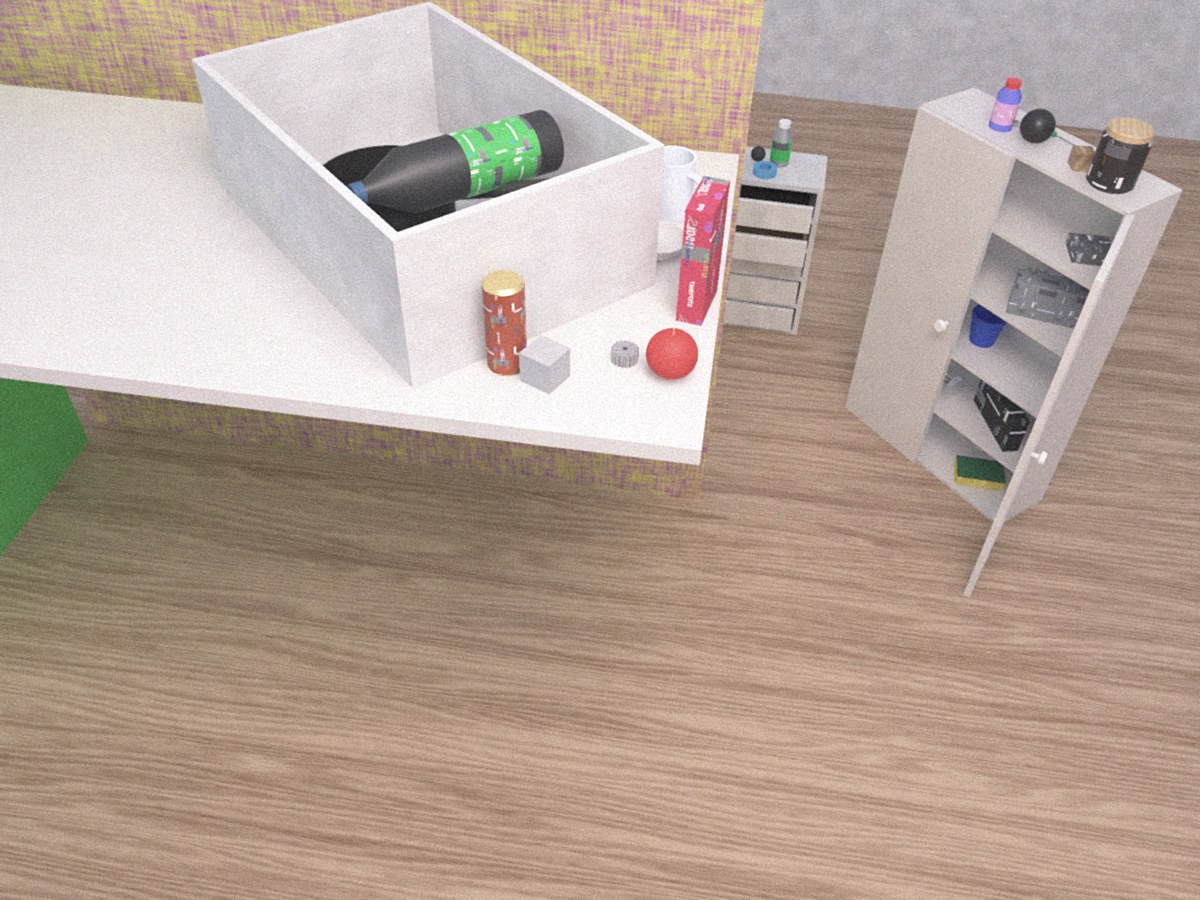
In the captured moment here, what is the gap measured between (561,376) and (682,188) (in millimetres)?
430

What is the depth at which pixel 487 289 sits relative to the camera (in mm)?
1260

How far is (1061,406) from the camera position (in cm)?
224.4

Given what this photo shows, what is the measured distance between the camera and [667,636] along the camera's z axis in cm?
221.0

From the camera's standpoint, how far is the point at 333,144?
1718mm

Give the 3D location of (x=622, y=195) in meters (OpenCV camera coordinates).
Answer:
(0.030, -0.334, 1.357)

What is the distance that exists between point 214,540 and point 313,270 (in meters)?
1.137

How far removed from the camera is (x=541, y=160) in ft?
4.762

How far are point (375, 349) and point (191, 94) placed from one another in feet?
3.079

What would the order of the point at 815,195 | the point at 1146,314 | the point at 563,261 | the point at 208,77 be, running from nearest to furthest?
1. the point at 563,261
2. the point at 208,77
3. the point at 815,195
4. the point at 1146,314

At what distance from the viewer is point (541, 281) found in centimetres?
135.5

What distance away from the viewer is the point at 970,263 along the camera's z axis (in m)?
2.217

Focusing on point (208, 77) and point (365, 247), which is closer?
point (365, 247)

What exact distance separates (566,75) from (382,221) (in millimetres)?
769

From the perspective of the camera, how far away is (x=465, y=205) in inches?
64.89

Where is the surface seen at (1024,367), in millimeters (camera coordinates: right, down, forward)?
(965, -188, 2354)

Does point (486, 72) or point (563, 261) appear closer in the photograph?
point (563, 261)
